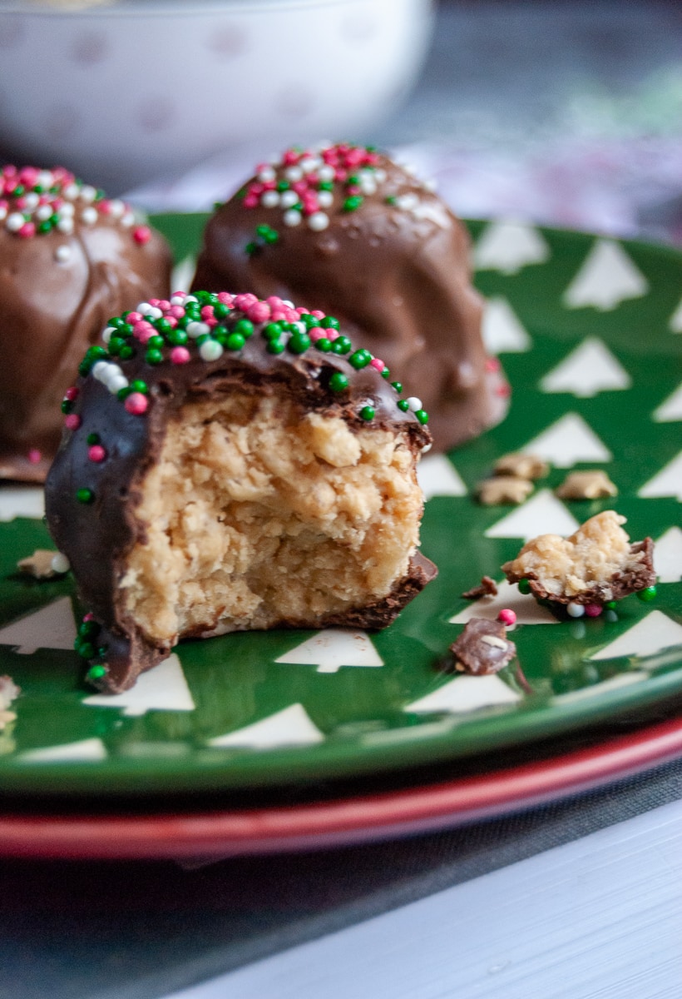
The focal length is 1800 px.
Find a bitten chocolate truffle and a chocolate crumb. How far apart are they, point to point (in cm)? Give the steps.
Bitten chocolate truffle: pixel (232, 480), depth ≈ 17.9 cm
Chocolate crumb: pixel (482, 648), depth ≈ 17.7 cm
Offset in the image plane ≈ 3.0 cm
Depth offset = 17.9 − 17.7 = 0.2 cm
Distance = √(offset in the image plane² + depth offset²) = √(3.0² + 0.2²) = 3.0 cm
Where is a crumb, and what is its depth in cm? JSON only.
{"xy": [584, 564], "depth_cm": 18.9}
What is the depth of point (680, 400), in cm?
23.9
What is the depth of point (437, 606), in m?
0.192
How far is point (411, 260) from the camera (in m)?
0.223
